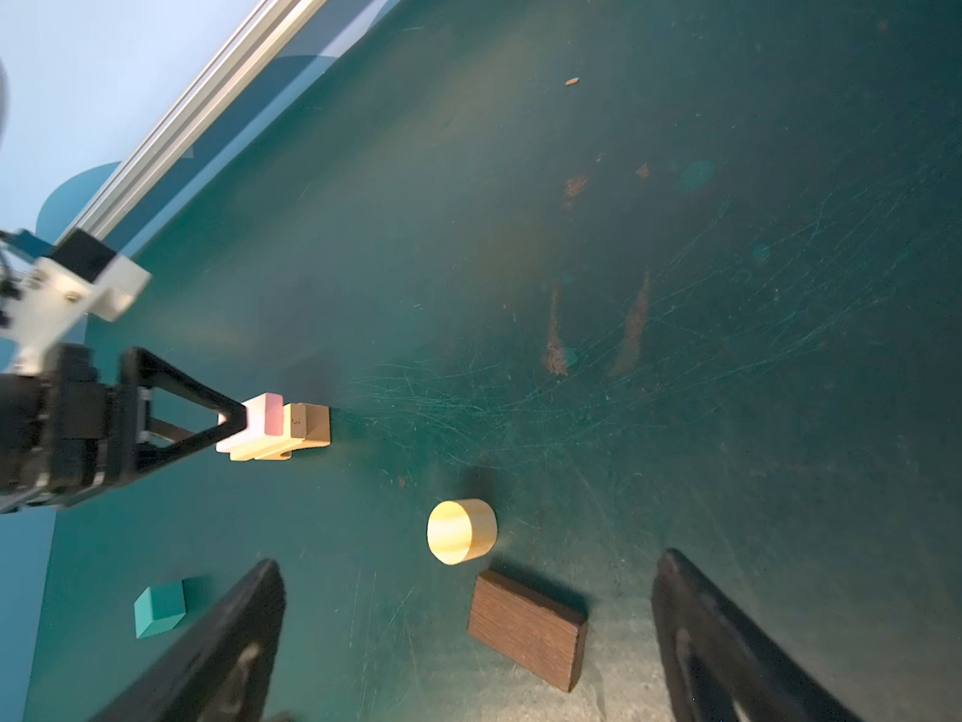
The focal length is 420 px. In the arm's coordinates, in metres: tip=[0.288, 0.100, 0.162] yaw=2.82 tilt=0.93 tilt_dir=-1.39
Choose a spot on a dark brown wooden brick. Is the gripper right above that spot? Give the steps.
Dark brown wooden brick: at (521, 622)
Going straight down, the gripper lands at: (611, 524)
Error right in the image ≈ -0.048 m
Error up in the image ≈ -0.046 m
Image right, in the arm's axes = (cos(yaw), sin(yaw)) = (cos(2.82), sin(2.82)) = (-0.949, 0.316)
Image up, in the arm's axes = (-sin(yaw), cos(yaw)) = (-0.316, -0.949)
Move = error right * image right + error up * image up = -0.048 * (-0.949, 0.316) + (-0.046) * (-0.316, -0.949) = (0.060, 0.028) m
Target = tip + move = (0.288, 0.100) + (0.060, 0.028) = (0.348, 0.128) m
Distance to move = sqrt(0.060^2 + 0.028^2) = 0.066 m
Lined up (within 0.02 m)? 0.066 >= 0.02, so no
